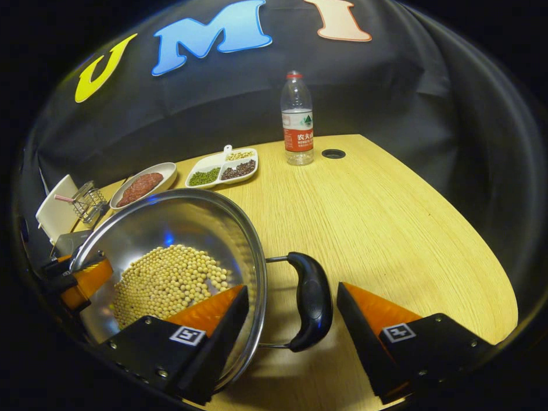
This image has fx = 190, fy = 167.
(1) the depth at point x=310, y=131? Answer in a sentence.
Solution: Relative to the camera, point x=310, y=131 sits at a depth of 0.334 metres.
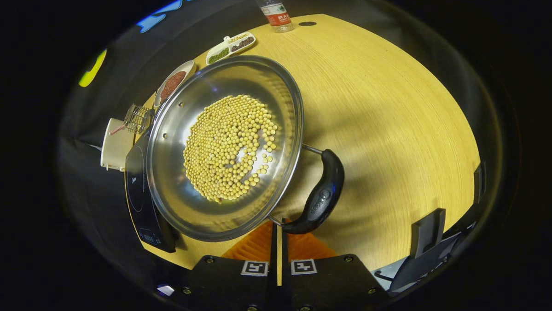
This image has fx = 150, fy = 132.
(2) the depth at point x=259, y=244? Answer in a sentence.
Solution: Relative to the camera, point x=259, y=244 sits at a depth of 0.089 metres.
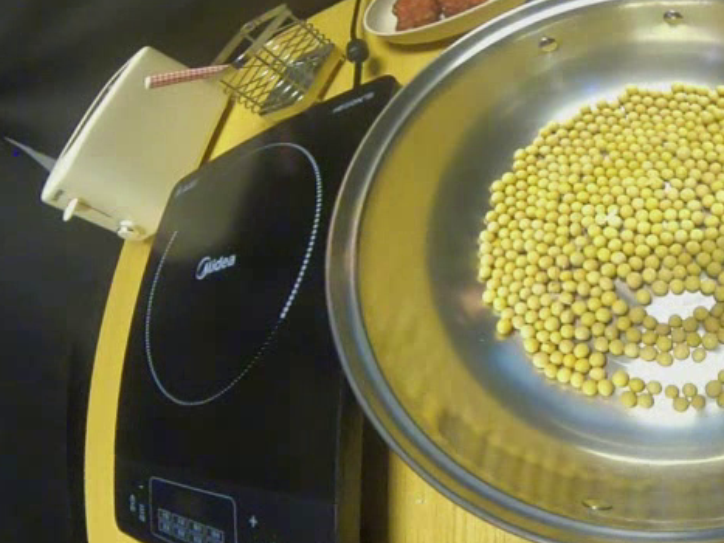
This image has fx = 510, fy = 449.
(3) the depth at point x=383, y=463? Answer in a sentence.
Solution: Relative to the camera, point x=383, y=463 sits at a depth of 0.241 metres.
